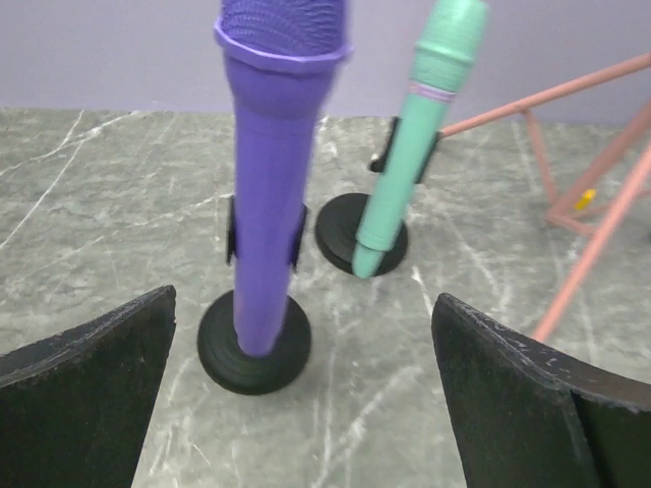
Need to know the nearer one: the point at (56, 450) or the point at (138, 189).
the point at (56, 450)
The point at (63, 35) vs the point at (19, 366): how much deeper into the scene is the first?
approx. 42.7 cm
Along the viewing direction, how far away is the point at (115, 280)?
approx. 43.9 cm
